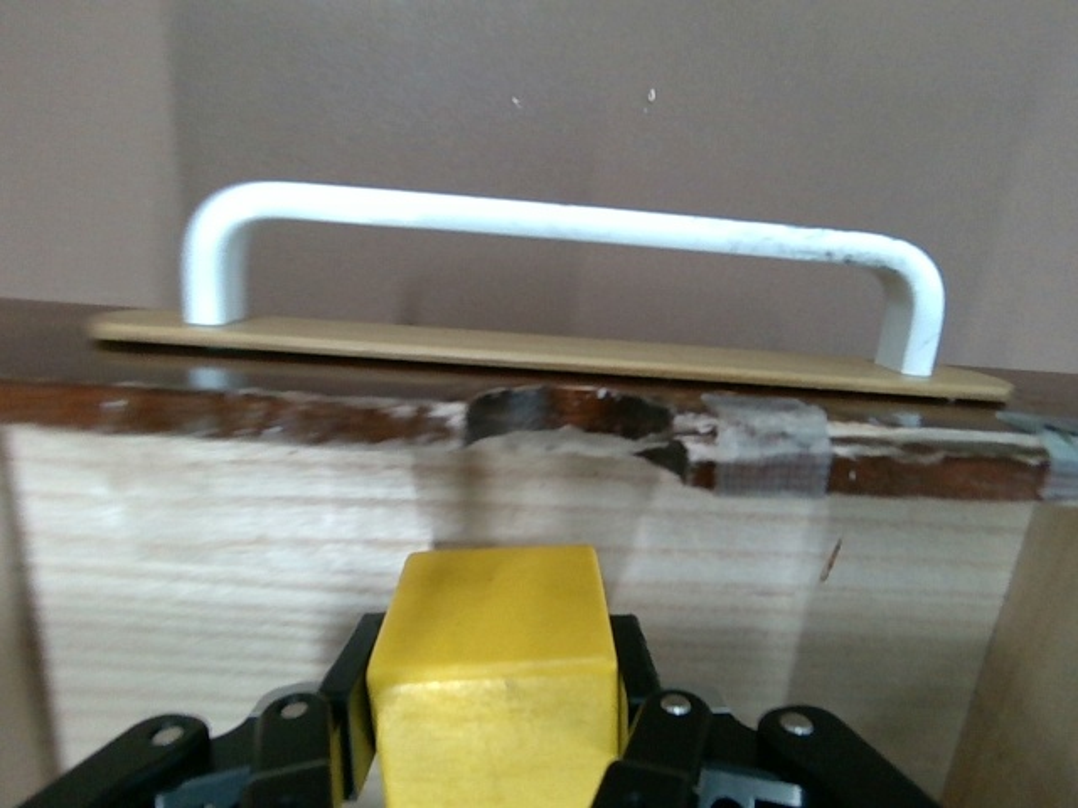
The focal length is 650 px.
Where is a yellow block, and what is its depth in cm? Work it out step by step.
Pixel: (492, 674)
Edges: (367, 683), (617, 675)
Size in pixels = √((617 - 367)² + (683 - 675)²) = 250 px
Actual size ≈ 4.8 cm
Depth = focal length × actual size / size in pixels = 650 × 4.8 / 250 = 12.5 cm
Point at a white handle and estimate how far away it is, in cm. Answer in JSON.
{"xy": [219, 231], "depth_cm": 13.2}
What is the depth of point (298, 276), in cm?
27.8
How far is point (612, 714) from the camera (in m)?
0.128
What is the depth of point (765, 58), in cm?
25.9
